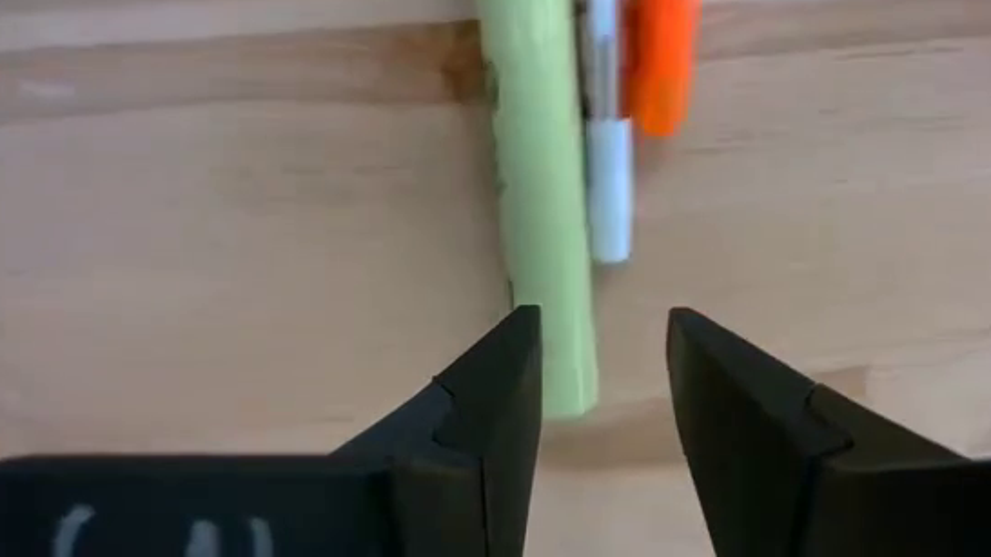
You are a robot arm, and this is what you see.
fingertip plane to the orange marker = 31 millimeters.
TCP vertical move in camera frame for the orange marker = Up.
